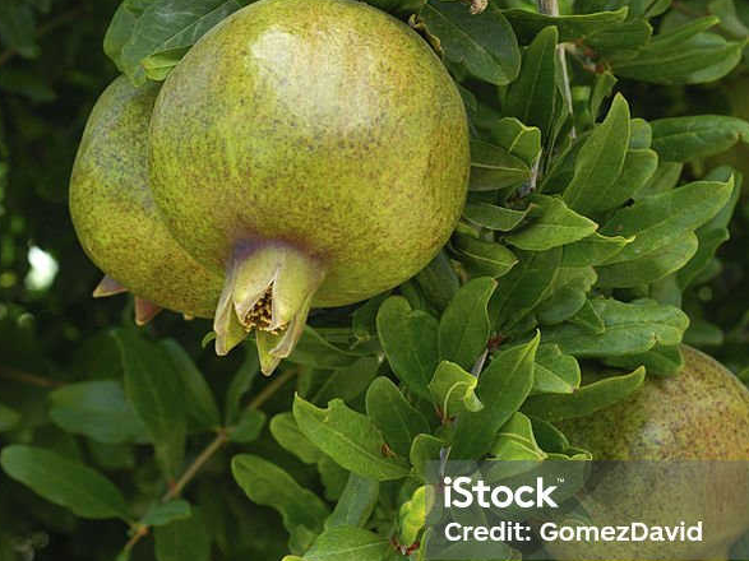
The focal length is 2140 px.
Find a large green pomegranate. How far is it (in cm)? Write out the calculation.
Pixel: (306, 160)
Endpoints: (262, 366), (356, 3)
Size in pixels = √((356 - 262)² + (366 - 3)²) = 375 px
Physical size ≈ 8.8 cm
Distance from the camera = focal length × physical size / size in pixels = 2140 × 8.8 / 375 = 50.2 cm
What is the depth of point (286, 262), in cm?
50.2
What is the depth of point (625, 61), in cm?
61.7
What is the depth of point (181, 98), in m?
0.507
